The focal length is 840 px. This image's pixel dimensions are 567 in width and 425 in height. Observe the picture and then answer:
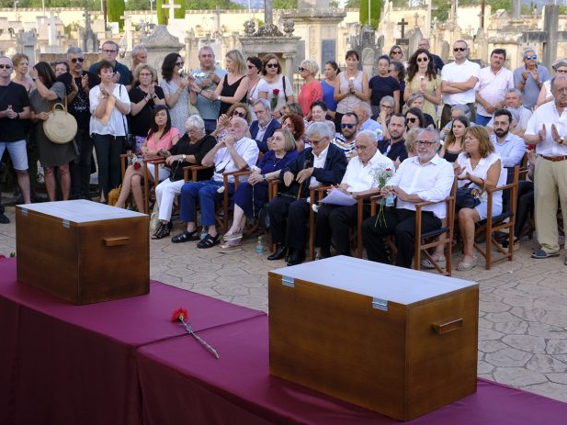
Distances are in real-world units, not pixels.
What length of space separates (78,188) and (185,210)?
7.20 ft

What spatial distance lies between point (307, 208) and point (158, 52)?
10149 millimetres

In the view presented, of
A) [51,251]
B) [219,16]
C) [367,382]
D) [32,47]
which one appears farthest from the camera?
[219,16]

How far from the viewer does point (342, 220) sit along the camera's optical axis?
7239 mm

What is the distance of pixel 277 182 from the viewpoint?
784 centimetres

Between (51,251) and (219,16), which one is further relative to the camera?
(219,16)

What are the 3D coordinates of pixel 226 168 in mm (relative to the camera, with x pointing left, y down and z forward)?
(572, -443, 8457)

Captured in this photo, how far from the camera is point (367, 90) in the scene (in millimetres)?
10493

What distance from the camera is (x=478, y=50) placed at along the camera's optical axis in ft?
123

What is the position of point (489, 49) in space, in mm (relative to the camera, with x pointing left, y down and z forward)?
(-9020, -7168, 36981)

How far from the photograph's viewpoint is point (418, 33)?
31120mm

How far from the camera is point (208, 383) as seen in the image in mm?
2869

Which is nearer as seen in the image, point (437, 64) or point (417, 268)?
point (417, 268)

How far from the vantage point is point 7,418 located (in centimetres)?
381

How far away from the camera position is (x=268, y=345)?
3091 mm

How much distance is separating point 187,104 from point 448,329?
7.62 meters

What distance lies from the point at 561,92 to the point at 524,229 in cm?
171

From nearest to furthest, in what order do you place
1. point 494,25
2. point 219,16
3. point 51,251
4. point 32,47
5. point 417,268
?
point 51,251, point 417,268, point 32,47, point 494,25, point 219,16

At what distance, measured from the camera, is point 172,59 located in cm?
998

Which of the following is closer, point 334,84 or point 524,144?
point 524,144

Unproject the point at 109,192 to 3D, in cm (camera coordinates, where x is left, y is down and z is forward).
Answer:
(197, -23, 955)

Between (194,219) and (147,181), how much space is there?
0.90 m

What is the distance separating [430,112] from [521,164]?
6.59ft
